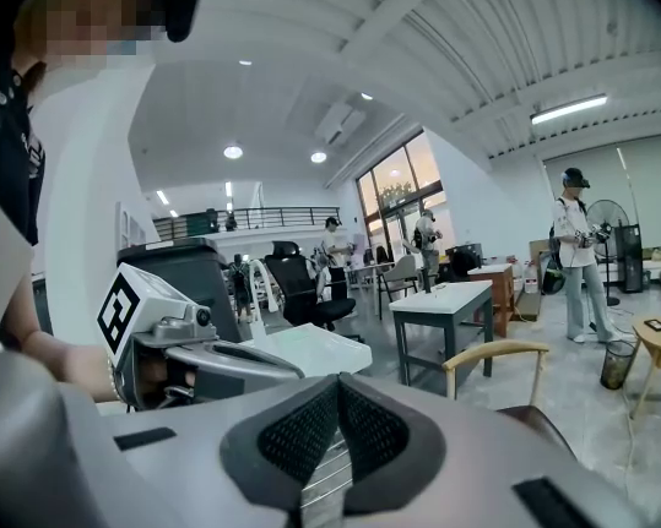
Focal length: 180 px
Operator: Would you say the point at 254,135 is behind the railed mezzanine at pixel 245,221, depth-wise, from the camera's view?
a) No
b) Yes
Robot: a) No
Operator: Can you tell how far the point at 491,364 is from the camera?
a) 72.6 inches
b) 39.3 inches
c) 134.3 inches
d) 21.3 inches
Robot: b) 39.3 inches
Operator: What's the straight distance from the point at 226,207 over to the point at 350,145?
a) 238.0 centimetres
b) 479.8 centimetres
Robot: b) 479.8 centimetres
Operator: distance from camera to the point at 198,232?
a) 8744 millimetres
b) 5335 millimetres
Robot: b) 5335 millimetres
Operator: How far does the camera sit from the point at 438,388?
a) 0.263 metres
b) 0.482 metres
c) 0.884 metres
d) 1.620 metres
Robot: c) 0.884 metres
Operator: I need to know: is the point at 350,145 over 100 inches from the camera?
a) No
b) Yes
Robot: b) Yes
